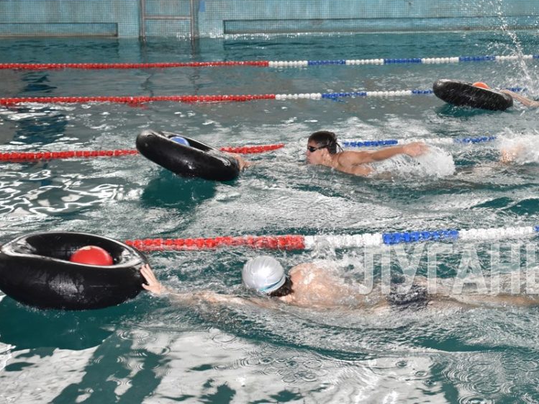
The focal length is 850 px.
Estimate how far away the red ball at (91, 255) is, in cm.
327.9
